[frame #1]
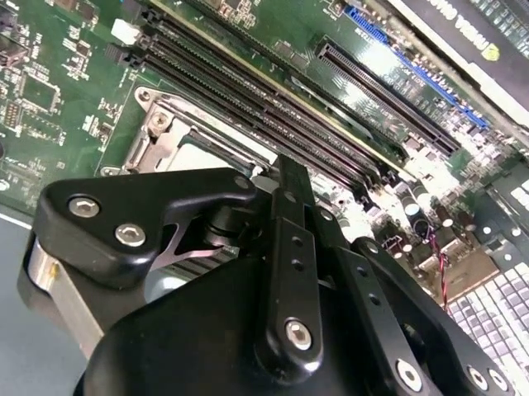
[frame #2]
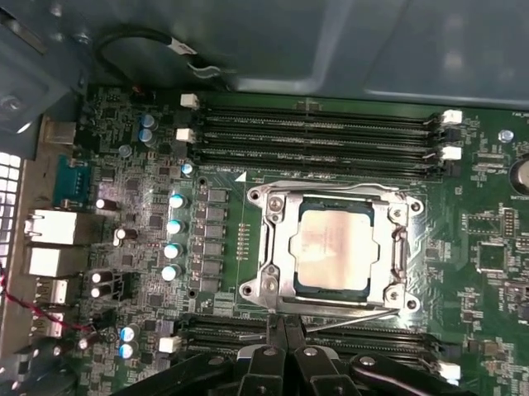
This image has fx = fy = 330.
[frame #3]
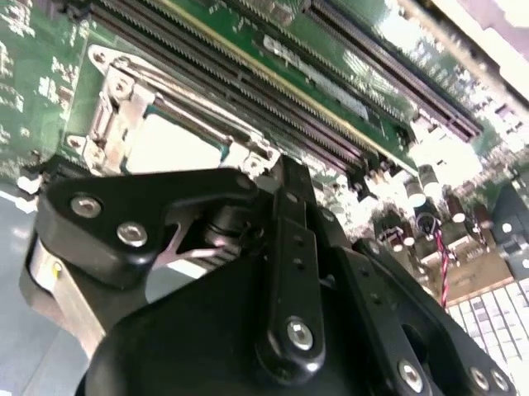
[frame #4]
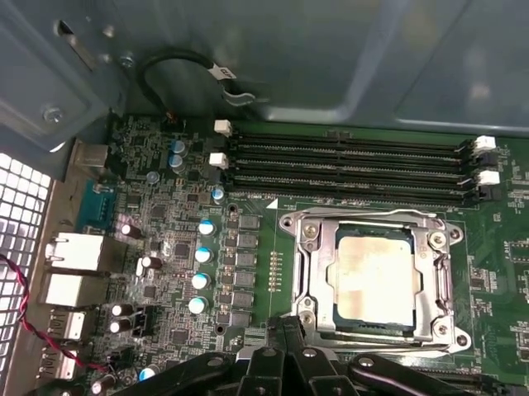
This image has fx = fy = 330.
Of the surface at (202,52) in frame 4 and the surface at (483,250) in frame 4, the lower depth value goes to the surface at (202,52) in frame 4.
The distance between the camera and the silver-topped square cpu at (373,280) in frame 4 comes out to 17 centimeters.
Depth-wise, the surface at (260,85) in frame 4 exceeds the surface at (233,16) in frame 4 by 4 centimeters.
